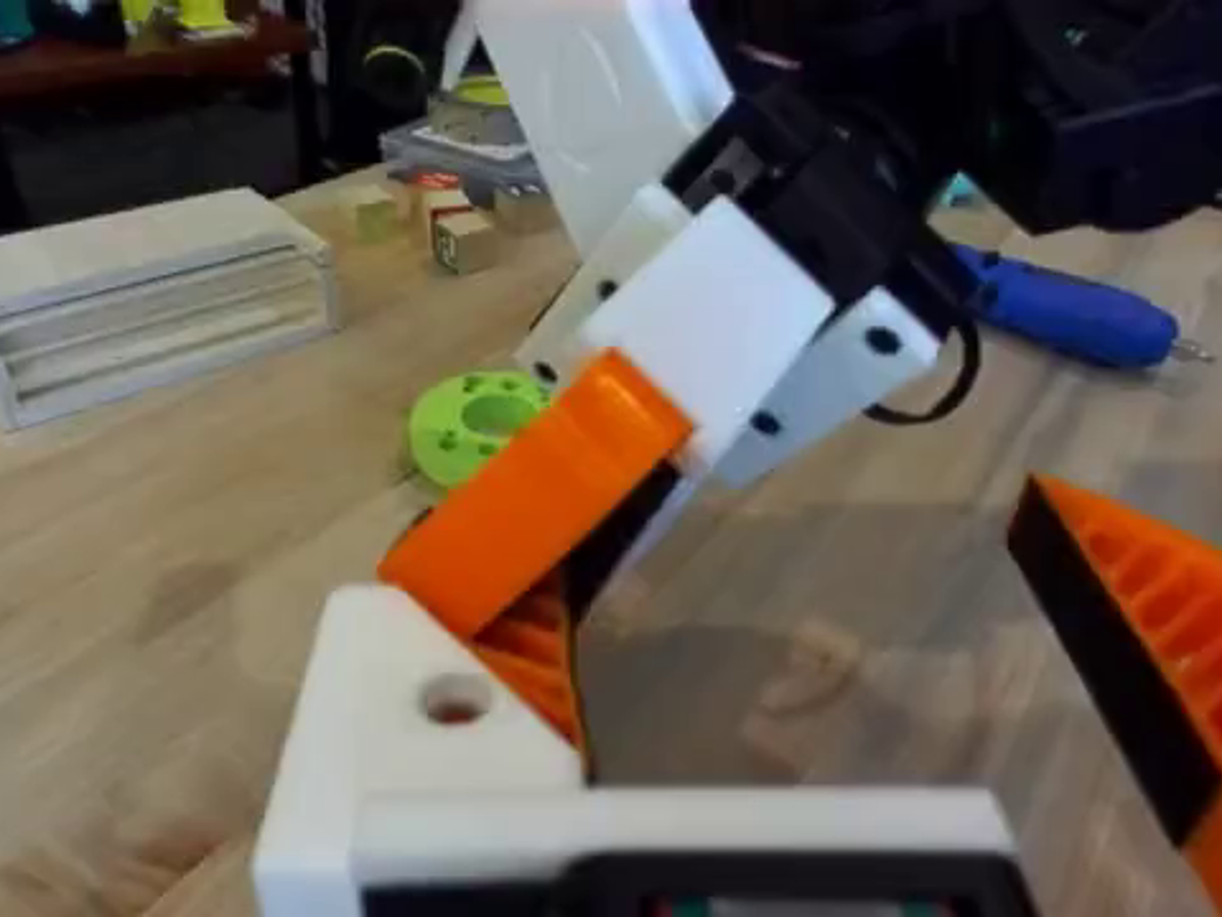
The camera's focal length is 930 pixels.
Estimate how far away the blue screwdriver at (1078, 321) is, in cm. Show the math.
True size ≈ 4.5 cm
Opposite edges: (1069, 356), (1090, 282)
Size in the image = √((1090 - 1069)² + (356 - 282)²) = 77 px
Depth = focal length × true size / size in the image = 930 × 4.5 / 77 = 54.4 cm
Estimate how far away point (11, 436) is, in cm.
45.5
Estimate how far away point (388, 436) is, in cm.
47.4
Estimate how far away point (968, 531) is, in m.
0.445
